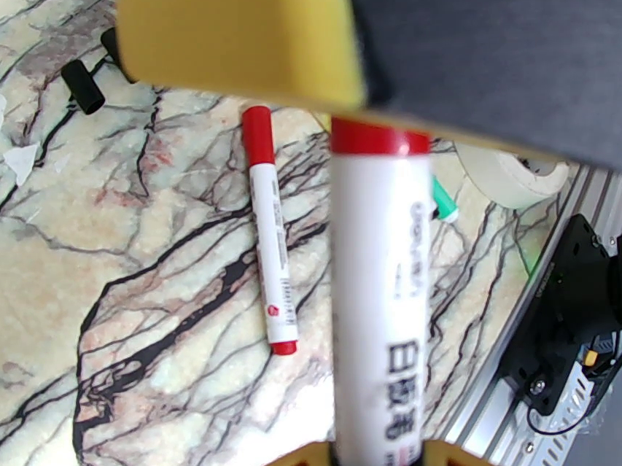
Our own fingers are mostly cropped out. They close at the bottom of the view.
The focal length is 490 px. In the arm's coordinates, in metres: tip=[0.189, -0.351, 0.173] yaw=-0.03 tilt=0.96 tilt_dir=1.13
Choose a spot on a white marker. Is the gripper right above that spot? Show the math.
White marker: at (380, 299)
Going straight down, the gripper lands at: (192, 414)
Gap right in the picture ~ -0.013 m (as if seen from straight overhead; perspective puts the point's pixel right of the landing spot)
Gap up in the picture ~ 0.024 m
Picture right, in the arm's axes = (cos(yaw), sin(yaw)) = (cos(-0.03), sin(-0.03)) = (1.000, -0.030)
Picture up, in the arm's axes = (-sin(yaw), cos(yaw)) = (0.030, 1.000)
Move = gap right * picture right + gap up * picture up = -0.013 * (1.000, -0.030) + 0.024 * (0.030, 1.000) = (-0.012, 0.024) m
Goal = tip + move = (0.189, -0.351) + (-0.012, 0.024) = (0.177, -0.327) m
Length of the move = sqrt((-0.012)**2 + 0.024**2) = 0.027 m
Lined up (within 0.02 m)? 0.027 >= 0.02, so no
